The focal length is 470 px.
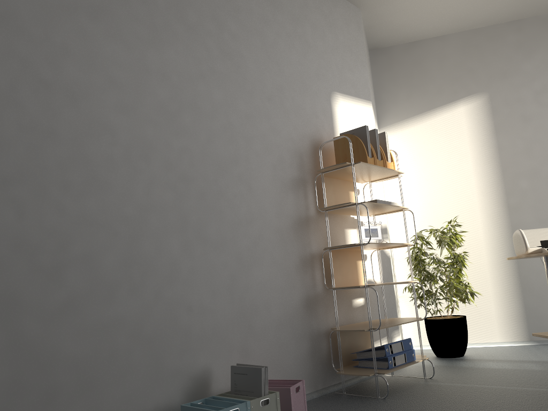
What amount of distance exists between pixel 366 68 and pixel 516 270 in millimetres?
2232

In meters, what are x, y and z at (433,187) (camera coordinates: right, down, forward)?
(1.53, -0.17, 4.54)

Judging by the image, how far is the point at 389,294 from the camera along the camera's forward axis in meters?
3.67

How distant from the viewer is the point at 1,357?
1688mm

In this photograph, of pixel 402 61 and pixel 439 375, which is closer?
pixel 439 375

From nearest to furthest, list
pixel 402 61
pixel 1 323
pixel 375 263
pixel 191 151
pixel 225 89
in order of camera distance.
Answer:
1. pixel 1 323
2. pixel 191 151
3. pixel 225 89
4. pixel 375 263
5. pixel 402 61

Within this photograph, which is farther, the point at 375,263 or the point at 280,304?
the point at 375,263

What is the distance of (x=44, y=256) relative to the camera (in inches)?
73.1

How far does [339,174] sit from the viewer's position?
10.4 feet

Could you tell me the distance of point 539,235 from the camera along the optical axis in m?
2.79

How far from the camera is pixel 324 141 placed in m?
3.40

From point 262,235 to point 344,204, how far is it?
536mm

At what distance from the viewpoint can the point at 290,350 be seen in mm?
2767

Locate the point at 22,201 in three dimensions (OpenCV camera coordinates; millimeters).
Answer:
(-970, -16, 1833)

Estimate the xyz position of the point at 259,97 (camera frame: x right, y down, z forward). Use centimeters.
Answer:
(-9, -68, 296)

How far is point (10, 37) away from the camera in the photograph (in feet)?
6.26

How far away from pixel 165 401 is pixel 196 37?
6.23 feet

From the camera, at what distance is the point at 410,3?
4.12 metres

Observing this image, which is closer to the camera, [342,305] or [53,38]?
[53,38]

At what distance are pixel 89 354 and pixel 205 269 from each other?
2.29ft

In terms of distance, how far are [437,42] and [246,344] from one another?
12.1 ft

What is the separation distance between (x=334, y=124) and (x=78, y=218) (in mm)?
2098

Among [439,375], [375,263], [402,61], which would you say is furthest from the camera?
[402,61]
